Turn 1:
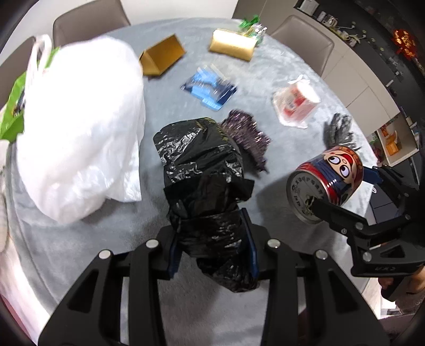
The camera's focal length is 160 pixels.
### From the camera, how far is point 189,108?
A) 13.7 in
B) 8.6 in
B)

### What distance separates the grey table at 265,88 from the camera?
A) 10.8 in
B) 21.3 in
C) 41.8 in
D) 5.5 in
A)

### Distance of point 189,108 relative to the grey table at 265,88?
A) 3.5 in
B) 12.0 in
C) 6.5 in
C)

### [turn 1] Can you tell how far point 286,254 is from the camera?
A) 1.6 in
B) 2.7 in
B)

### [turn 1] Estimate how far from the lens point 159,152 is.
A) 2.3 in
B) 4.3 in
B)

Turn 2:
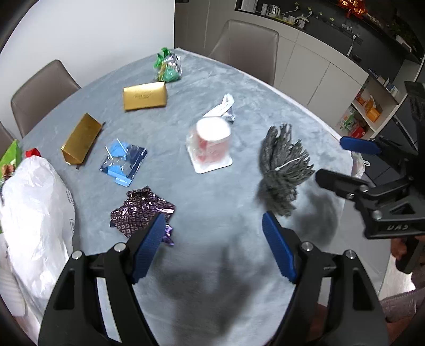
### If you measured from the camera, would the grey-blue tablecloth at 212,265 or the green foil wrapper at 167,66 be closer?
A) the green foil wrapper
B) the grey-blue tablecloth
B)

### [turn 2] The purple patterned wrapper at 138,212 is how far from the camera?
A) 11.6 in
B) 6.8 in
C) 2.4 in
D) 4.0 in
B)

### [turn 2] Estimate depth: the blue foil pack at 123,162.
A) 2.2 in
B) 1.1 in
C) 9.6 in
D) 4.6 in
C)

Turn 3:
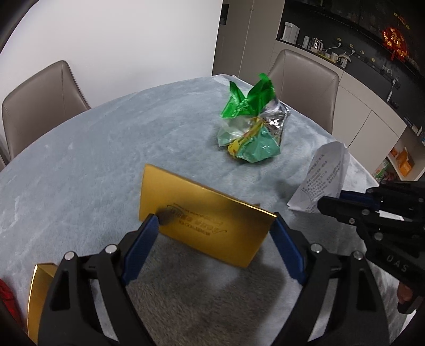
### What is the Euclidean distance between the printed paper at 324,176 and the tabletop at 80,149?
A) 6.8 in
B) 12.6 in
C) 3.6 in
B)

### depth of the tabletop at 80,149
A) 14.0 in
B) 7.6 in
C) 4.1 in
B)

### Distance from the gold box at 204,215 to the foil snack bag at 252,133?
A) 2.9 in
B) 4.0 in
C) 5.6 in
B)

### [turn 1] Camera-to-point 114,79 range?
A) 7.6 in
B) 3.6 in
B)

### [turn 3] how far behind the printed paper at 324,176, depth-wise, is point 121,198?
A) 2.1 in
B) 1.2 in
B)

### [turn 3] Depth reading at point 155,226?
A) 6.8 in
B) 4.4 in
B)

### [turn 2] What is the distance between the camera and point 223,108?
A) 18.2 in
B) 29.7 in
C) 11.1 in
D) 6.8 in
C)

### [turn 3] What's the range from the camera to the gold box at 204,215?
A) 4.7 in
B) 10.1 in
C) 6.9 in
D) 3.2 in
A)

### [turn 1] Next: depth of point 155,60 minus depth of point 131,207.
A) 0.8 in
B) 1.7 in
B)

